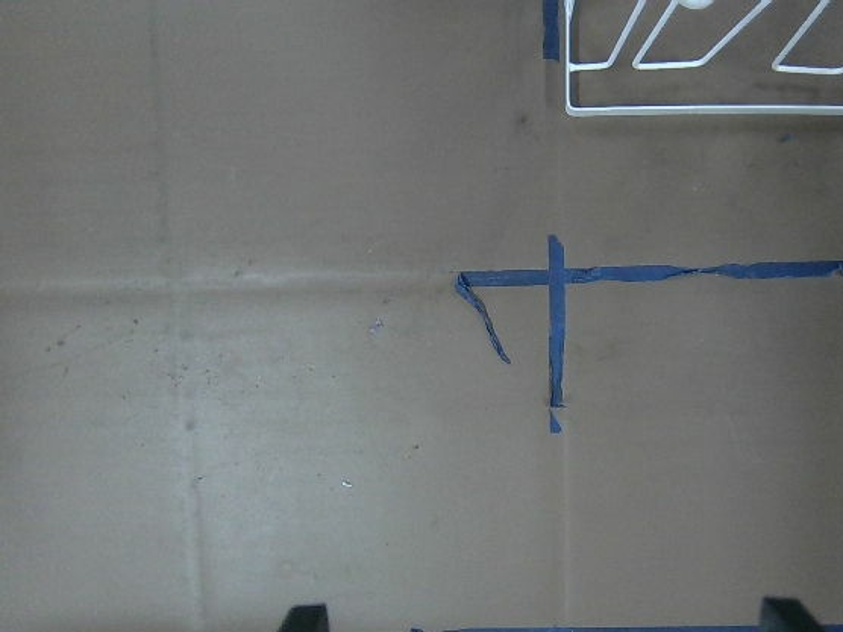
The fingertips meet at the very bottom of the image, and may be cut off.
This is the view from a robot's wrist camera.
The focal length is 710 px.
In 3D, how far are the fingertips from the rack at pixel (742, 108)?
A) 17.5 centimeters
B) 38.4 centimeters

B

